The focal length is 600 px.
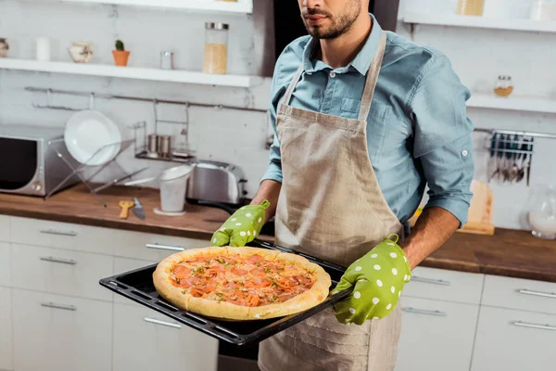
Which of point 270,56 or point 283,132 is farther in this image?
point 270,56

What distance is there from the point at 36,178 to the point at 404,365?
5.81ft

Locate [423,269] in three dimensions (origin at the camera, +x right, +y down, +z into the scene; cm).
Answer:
(55, 32, 226)

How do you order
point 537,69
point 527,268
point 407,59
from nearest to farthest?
point 407,59 < point 527,268 < point 537,69

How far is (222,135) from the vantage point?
2.92m

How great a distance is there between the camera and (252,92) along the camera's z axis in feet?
9.37

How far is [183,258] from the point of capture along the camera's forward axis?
4.96ft

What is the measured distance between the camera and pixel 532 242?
8.41 feet

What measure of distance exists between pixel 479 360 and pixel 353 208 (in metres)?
1.16

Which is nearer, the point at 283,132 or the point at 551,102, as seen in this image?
the point at 283,132

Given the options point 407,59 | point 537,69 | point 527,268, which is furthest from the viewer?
point 537,69

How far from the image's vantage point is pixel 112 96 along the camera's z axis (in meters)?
2.98

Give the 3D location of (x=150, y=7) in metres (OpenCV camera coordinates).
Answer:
(-0.61, -0.85, 2.84)

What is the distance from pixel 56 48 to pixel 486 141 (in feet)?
6.99

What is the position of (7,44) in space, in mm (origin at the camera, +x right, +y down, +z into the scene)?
(-1329, -691, 2930)

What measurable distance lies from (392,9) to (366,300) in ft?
5.02

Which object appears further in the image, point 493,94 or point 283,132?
point 493,94

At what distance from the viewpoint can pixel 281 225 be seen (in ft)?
5.43

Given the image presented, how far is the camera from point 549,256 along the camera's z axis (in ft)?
7.80

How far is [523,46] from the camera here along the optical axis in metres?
2.62

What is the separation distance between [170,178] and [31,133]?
2.43 feet

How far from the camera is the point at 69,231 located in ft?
8.15

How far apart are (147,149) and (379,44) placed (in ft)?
5.66
